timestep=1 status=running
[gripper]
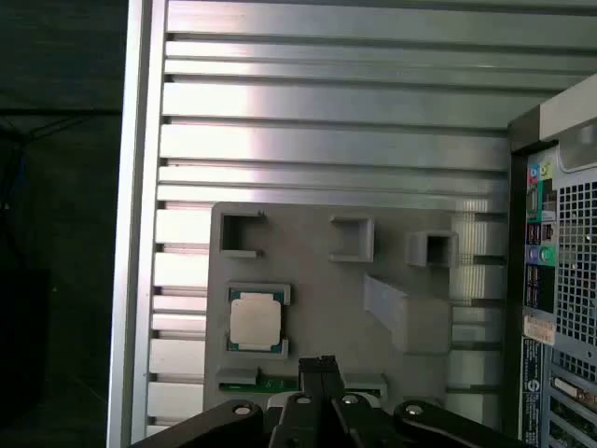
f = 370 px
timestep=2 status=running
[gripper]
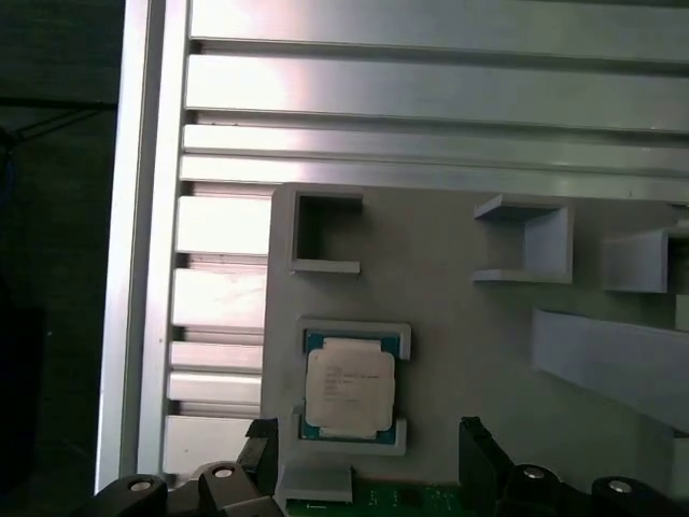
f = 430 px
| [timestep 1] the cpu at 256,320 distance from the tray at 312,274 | 6.4 cm. |
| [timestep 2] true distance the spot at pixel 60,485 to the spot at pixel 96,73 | 105.2 cm. |
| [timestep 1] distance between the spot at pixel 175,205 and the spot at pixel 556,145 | 32.7 cm. |
